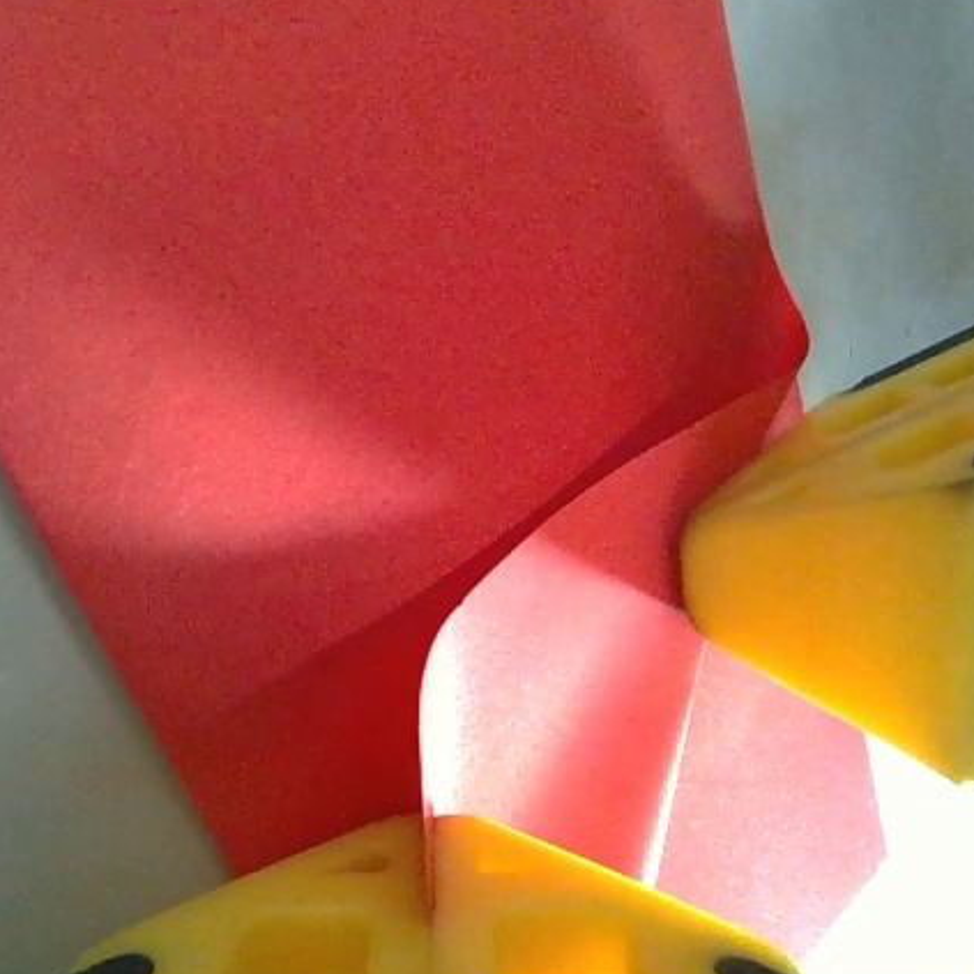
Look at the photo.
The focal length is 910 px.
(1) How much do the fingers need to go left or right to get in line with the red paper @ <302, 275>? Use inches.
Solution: About 0.4in left, I think.
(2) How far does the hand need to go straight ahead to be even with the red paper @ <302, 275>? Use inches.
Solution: 0.4in along the approach axis.
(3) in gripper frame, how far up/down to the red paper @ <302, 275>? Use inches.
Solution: You'd move 2.3in up.
